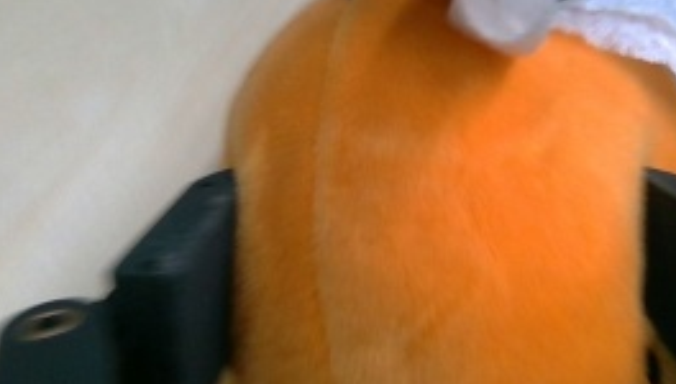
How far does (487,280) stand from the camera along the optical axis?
72 mm

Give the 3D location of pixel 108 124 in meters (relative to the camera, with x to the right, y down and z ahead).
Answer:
(-0.077, -0.023, 0.195)

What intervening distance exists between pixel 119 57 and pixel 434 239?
0.178 m

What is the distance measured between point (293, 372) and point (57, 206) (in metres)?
0.128

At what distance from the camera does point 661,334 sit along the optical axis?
81 mm

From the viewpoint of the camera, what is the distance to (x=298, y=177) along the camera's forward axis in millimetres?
83

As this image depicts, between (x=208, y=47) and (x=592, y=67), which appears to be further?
(x=208, y=47)

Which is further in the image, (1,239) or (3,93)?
(3,93)

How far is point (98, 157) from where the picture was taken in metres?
0.186

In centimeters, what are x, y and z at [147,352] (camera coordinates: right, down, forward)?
(-2.2, 1.9, 6.9)

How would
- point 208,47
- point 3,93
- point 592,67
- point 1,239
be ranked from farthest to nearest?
point 208,47
point 3,93
point 1,239
point 592,67

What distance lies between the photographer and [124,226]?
0.174 metres

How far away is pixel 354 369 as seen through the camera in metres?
0.070

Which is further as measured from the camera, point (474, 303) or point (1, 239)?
point (1, 239)

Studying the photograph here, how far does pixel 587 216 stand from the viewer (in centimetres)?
7.7

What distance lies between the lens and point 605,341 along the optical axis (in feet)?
0.234

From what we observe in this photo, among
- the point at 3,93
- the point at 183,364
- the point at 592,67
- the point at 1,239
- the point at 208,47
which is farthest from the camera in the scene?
the point at 208,47

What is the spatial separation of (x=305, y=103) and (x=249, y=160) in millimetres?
13

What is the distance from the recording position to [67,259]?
165mm

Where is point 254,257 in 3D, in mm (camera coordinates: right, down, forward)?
(-12, 9, 84)

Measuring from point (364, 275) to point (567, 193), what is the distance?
31 millimetres
